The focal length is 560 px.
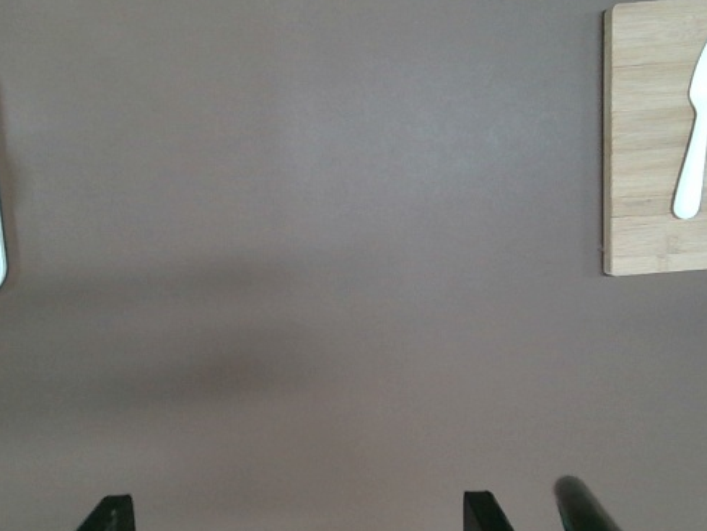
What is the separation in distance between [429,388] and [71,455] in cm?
36.9

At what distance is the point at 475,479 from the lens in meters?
0.56

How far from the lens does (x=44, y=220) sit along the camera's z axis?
1.696 ft

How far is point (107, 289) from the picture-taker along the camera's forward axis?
20.75 inches

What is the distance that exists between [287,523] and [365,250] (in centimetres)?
29.5

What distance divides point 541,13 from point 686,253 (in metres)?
0.26

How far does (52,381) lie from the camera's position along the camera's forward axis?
1.759 ft

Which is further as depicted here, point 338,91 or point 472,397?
point 472,397

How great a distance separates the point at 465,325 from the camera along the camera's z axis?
21.43 inches

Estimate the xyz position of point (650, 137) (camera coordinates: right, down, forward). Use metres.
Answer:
(0.266, -0.114, 0.513)

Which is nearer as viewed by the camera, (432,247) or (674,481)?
(432,247)

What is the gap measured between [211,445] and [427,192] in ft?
1.08

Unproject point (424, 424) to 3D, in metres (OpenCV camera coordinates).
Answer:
(0.072, 0.161, 0.555)

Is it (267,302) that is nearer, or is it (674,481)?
(267,302)

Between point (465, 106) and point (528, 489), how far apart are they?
388mm

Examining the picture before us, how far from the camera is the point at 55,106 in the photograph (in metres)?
0.51

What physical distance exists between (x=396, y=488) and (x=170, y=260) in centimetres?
32.1

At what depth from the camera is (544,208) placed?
1.749 feet

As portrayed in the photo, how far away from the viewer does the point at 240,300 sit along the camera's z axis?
20.99 inches

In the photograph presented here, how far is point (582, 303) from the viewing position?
546 mm

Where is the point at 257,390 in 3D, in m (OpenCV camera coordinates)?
(-0.095, 0.124, 0.544)
